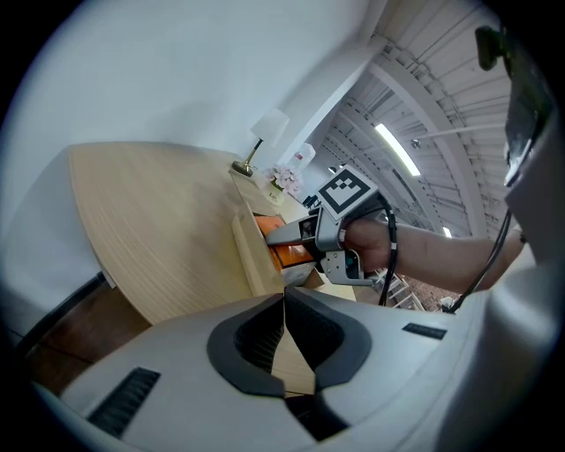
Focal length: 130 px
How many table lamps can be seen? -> There is one table lamp.
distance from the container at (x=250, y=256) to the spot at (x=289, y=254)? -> Approx. 0.078 m.
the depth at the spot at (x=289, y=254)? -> Approx. 0.211 m.
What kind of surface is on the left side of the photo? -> A light wood tabletop
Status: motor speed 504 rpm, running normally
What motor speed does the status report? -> 504 rpm
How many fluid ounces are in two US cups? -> Two US cups hold 16 US fluid ounces.
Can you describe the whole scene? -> A wrist or hand-held camera looks past black gripper fingers at a light wooden table beside a pale wall. A person's arm reaches in from the right with another gripper device that carries a black and white square marker, near something orange. A lamp and pink flowers are in the background, under a white ceiling with bright lights.
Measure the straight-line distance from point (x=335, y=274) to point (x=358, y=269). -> Approx. 0.030 m.
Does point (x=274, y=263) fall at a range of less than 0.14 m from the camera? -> No.
